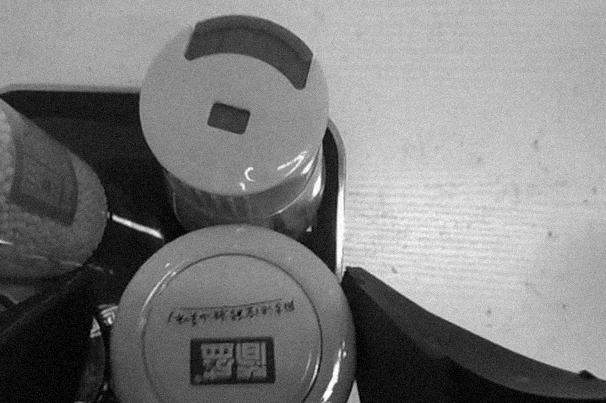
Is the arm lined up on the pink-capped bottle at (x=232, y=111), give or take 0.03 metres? No
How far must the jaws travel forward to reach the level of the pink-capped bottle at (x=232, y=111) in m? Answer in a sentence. The pink-capped bottle at (x=232, y=111) is 0.018 metres ahead.
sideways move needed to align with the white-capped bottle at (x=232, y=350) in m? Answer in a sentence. It's 0.004 metres right.
